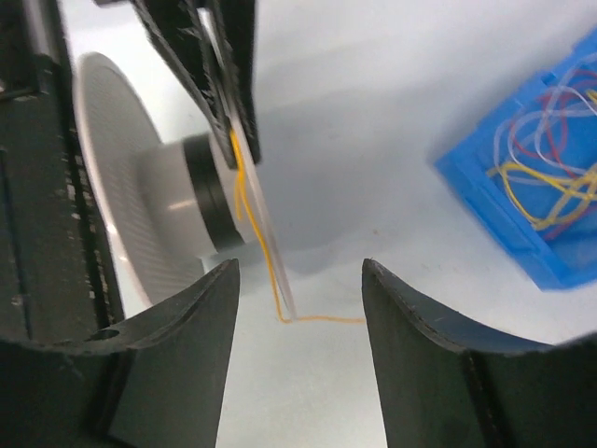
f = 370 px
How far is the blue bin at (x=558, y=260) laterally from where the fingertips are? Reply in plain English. The left-right offset of the blue bin at (x=558, y=260) with respect to the end effector is 21.5 centimeters right.
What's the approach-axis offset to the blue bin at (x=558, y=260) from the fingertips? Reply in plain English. Ignoring sideways offset, the blue bin at (x=558, y=260) is ahead of the fingertips along the tool axis by 8.7 centimeters.
